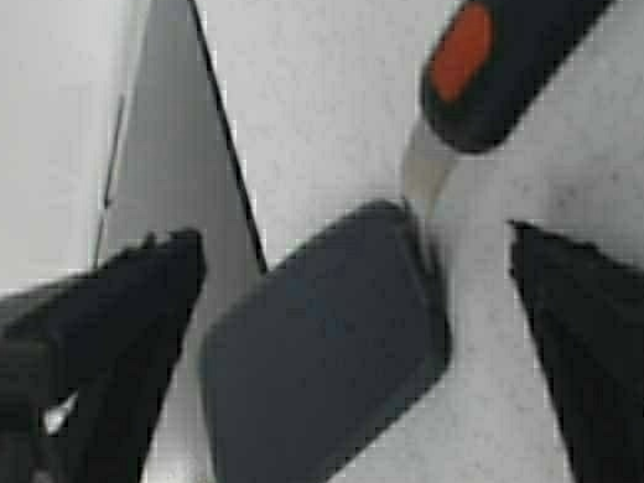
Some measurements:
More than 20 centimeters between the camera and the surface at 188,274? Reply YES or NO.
NO
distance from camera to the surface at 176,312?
The surface at 176,312 sits about 11.6 centimeters away.
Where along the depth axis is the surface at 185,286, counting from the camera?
Approximately 11.8 centimeters.
